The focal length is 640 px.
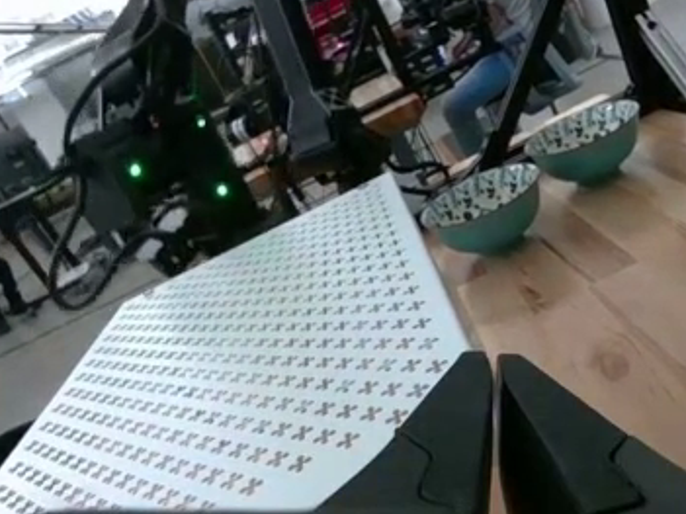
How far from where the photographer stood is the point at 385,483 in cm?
6.2

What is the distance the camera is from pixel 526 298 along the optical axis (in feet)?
1.603

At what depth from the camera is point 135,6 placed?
573 mm

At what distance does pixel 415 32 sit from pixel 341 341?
1985mm

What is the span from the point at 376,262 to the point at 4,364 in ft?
15.336

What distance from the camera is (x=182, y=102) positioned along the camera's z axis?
572 mm

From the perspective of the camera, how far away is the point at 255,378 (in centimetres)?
25.6

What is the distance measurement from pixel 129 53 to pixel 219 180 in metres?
0.123

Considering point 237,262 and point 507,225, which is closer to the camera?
point 237,262

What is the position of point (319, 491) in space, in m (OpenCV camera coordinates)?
(-0.006, 0.064, 0.173)

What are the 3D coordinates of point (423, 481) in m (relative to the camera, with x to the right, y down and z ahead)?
(0.008, 0.022, 0.062)

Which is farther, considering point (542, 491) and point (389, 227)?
point (389, 227)

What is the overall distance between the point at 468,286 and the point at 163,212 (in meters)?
0.275

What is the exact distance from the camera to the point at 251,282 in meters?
0.370

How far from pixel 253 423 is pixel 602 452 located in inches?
6.83

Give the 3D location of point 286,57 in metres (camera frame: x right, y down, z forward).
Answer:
(-0.058, -0.216, 0.712)

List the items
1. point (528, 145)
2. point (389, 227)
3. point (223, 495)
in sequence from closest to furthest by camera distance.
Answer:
point (223, 495)
point (389, 227)
point (528, 145)

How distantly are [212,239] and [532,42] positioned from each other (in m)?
0.408

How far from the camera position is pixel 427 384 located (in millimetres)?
191

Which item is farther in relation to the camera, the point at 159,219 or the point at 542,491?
the point at 159,219

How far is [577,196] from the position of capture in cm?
61.2

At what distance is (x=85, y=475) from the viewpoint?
253 millimetres

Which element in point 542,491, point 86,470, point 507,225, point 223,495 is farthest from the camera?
point 507,225
